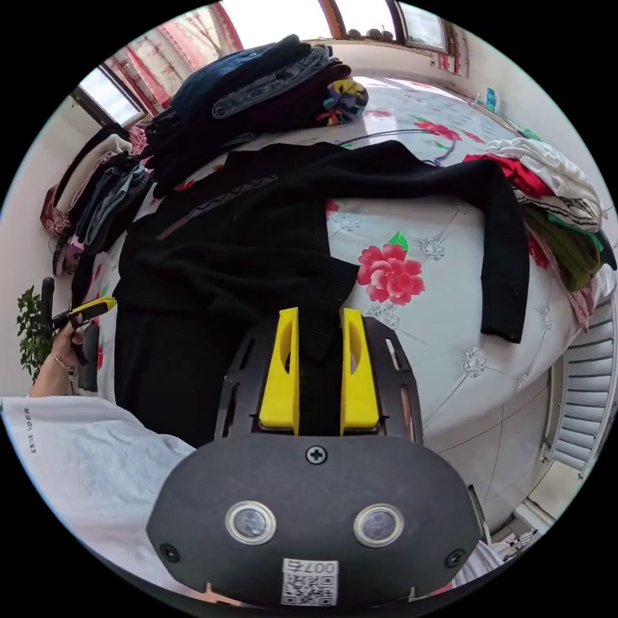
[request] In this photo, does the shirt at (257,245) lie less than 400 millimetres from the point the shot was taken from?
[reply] Yes.
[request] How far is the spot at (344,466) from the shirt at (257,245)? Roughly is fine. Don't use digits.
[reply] Two hundred fifty-two millimetres.
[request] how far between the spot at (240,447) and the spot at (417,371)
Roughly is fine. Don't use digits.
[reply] One hundred eighty-three millimetres.
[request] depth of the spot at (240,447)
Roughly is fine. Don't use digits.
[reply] Forty-five millimetres.
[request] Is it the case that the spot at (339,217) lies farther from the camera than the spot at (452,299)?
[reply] Yes.
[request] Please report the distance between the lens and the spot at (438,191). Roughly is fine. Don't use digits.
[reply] One hundred eighty-nine millimetres.
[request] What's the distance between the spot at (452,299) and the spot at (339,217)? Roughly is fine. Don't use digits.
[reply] One hundred eighty-two millimetres.
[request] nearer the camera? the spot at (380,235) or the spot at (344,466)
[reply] The spot at (344,466).
